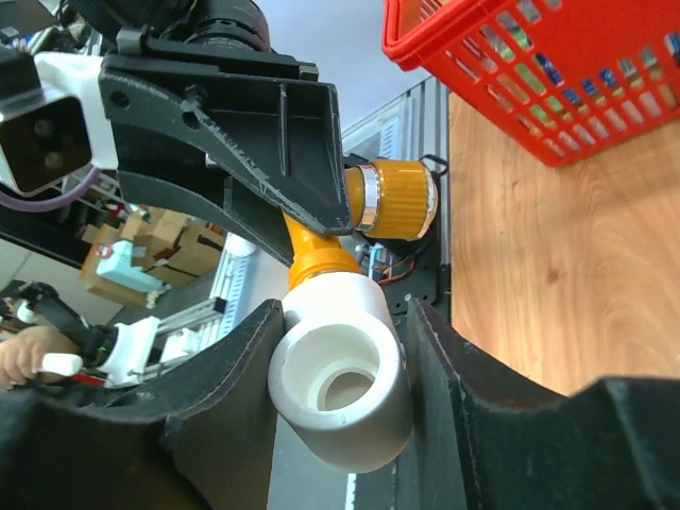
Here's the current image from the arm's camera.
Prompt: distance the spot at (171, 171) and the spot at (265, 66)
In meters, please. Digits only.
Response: 0.068

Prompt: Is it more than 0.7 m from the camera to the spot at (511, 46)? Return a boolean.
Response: False

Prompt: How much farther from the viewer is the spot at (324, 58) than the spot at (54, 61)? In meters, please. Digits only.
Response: 0.520

